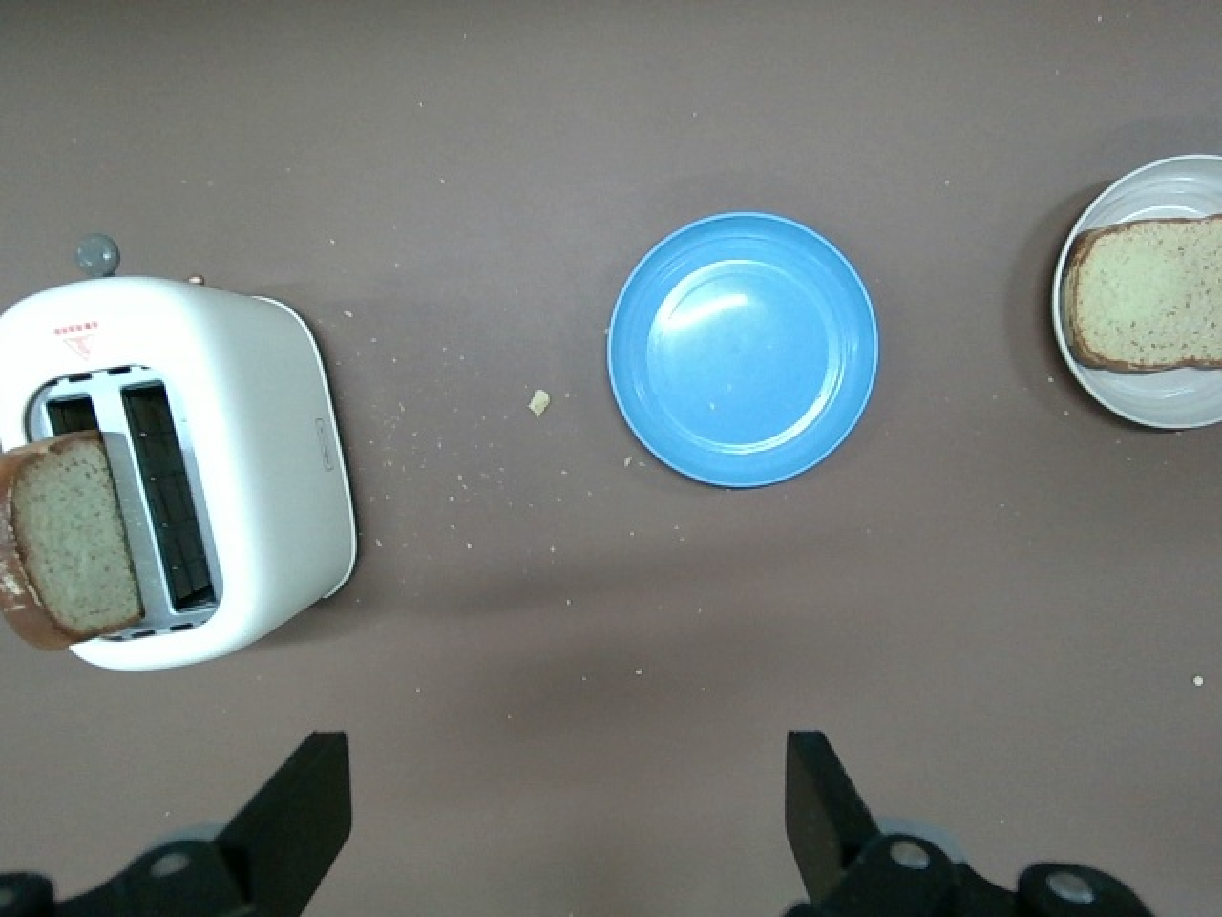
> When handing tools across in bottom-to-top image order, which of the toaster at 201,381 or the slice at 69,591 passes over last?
the toaster
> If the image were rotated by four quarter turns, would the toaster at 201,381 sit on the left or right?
left
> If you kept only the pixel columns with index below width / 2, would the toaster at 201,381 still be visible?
yes
